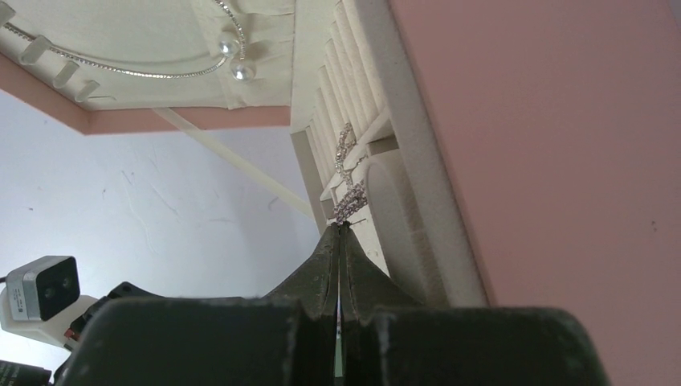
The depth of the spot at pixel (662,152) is 8 centimeters.
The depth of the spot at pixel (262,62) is 22 centimeters.
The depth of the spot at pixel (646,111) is 8 centimeters.
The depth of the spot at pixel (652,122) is 8 centimeters.
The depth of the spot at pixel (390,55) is 8 centimeters.
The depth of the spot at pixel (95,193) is 51 centimeters.
